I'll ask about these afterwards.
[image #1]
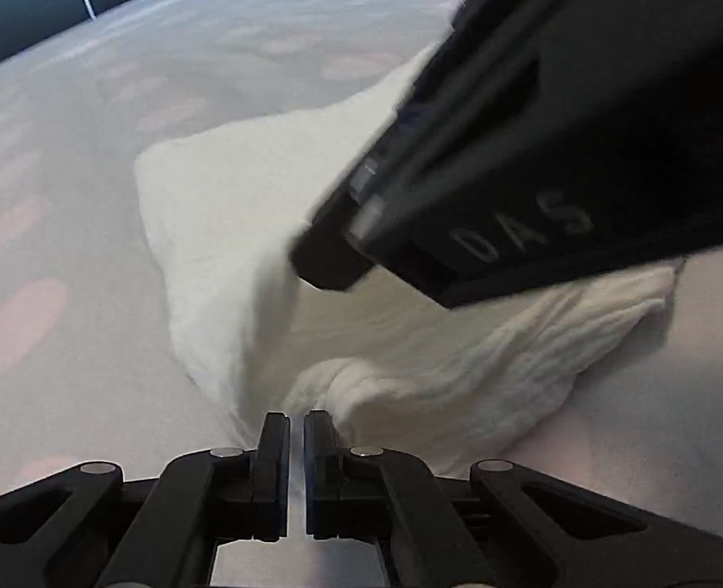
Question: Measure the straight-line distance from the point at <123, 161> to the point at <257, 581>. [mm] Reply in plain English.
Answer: Just about 382mm.

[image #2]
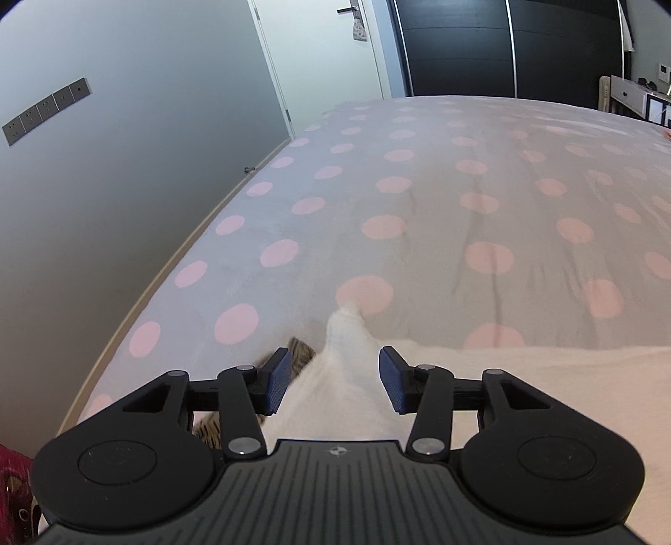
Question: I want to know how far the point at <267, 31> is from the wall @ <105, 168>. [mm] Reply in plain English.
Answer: Looks like 1647mm.

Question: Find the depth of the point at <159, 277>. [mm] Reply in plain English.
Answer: 1347mm or so.

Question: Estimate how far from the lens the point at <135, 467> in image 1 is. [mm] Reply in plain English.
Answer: The point at <135, 467> in image 1 sits about 209mm away.

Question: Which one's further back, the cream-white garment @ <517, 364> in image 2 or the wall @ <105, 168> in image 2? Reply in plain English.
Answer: That would be the wall.

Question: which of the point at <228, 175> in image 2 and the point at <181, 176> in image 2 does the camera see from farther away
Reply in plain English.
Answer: The point at <228, 175> in image 2 sits farther back.

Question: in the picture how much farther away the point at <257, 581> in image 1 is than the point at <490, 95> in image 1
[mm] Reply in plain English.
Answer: The point at <257, 581> in image 1 is farther by 93mm.

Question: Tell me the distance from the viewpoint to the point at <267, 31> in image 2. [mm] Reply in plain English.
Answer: The camera is 1741mm from the point at <267, 31> in image 2.

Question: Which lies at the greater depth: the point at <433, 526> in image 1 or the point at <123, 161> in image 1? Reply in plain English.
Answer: The point at <123, 161> in image 1, by depth.

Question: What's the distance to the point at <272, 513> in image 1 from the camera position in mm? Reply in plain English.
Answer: About 95mm.

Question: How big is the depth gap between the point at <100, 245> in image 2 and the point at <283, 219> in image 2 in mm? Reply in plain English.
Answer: Approximately 432mm.

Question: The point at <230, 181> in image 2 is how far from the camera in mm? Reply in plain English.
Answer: Roughly 1770mm.

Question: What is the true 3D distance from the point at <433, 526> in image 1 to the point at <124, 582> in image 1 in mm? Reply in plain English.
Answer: Approximately 42mm.

